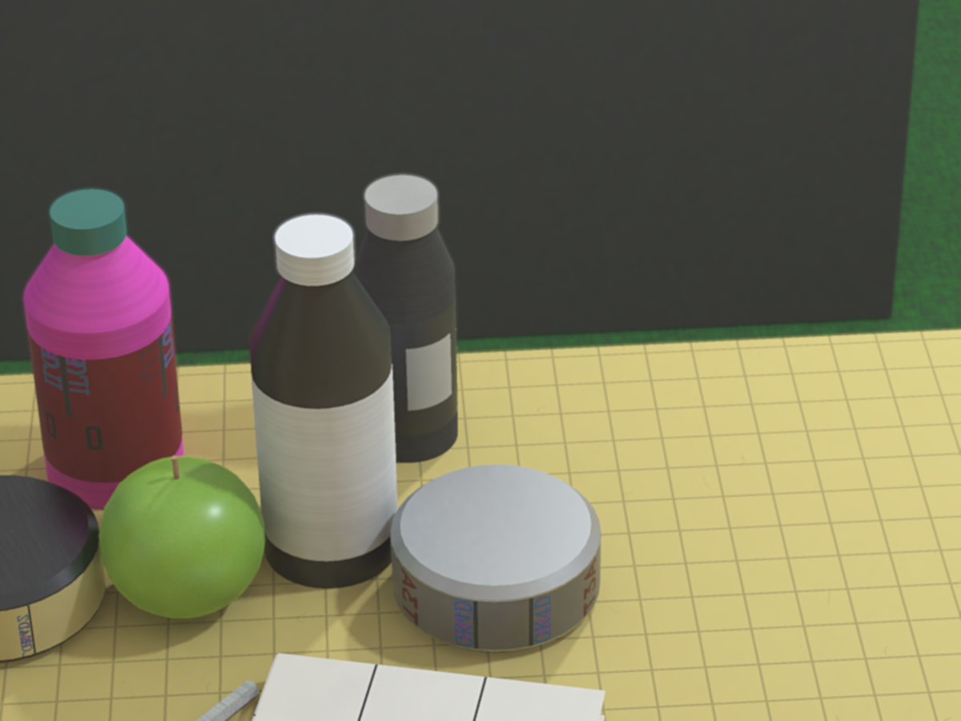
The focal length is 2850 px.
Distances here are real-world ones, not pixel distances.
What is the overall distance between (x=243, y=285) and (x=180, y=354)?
9.7cm

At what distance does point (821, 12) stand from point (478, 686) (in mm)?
1464

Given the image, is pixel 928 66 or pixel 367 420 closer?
pixel 367 420

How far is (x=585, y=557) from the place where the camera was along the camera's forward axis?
1.13 metres

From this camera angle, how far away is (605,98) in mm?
2507

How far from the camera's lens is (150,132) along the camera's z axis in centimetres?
249.8

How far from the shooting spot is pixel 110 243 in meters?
1.16

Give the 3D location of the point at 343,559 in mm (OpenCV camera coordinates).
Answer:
(-56, 81, 1163)

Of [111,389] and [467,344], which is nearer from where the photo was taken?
[111,389]

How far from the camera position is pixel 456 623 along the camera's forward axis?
1127mm

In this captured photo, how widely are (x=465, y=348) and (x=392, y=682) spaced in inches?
60.78

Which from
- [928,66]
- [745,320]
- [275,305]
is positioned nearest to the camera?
[275,305]

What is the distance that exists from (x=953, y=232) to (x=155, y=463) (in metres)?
1.75

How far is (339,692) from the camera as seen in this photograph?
3.607ft

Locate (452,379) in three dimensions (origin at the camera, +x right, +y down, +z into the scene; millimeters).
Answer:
(-12, 8, 1226)

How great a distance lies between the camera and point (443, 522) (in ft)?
3.77

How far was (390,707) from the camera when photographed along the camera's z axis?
1.09 metres

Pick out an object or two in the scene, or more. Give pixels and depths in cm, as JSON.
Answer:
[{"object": "can", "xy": [496, 557], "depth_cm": 113.1}]
